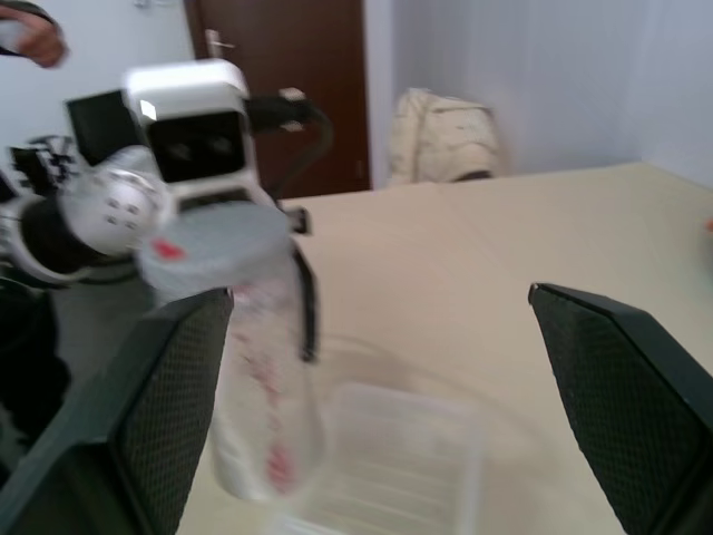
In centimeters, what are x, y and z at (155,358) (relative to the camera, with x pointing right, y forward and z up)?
(-2.9, 6.6, -1.4)

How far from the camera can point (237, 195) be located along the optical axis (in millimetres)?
215

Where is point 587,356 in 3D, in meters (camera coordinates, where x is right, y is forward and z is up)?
(0.043, 0.079, -0.017)

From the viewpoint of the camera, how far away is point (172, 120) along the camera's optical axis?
0.180 meters

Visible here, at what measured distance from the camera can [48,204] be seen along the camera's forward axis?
291 millimetres

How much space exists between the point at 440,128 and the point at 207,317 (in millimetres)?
1182

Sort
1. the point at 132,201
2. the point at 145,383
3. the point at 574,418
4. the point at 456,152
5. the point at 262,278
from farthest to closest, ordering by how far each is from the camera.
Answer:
the point at 456,152, the point at 132,201, the point at 262,278, the point at 574,418, the point at 145,383

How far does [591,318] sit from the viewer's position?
3.07 inches

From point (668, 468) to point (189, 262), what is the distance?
0.137m

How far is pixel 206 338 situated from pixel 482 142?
3.755 feet

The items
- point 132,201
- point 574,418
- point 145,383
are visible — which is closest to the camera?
point 145,383

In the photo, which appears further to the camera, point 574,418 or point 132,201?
point 132,201

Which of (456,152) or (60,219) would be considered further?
(456,152)

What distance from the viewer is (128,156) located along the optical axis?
0.298 meters

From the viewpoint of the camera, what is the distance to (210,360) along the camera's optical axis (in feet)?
0.288

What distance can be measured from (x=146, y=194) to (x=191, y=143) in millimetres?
112

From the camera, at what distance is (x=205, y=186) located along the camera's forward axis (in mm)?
209

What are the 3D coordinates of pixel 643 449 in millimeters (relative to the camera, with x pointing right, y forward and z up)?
(44, 64, -28)

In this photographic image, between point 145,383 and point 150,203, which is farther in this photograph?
point 150,203

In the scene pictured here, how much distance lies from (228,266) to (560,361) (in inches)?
4.21

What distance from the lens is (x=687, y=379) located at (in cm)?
6.1

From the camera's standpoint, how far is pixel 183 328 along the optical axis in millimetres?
75
